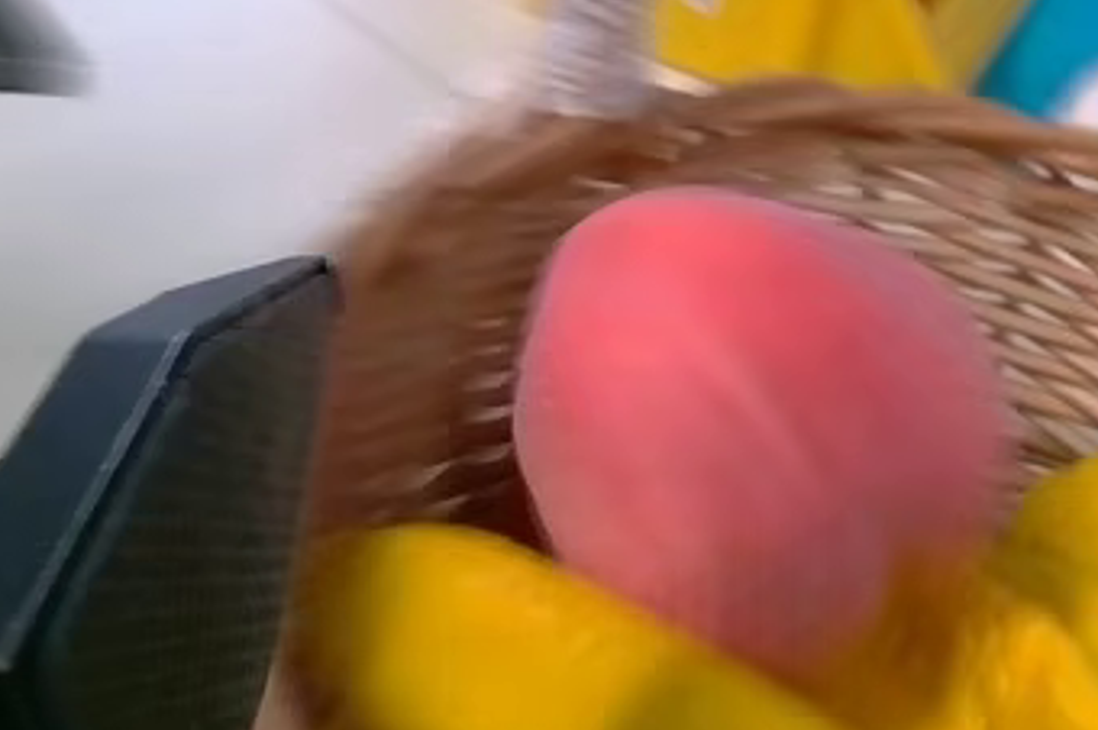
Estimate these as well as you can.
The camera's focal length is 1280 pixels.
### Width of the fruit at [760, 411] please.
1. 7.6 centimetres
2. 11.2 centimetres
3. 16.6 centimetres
1.

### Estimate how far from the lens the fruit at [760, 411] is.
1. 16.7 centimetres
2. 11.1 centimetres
1.

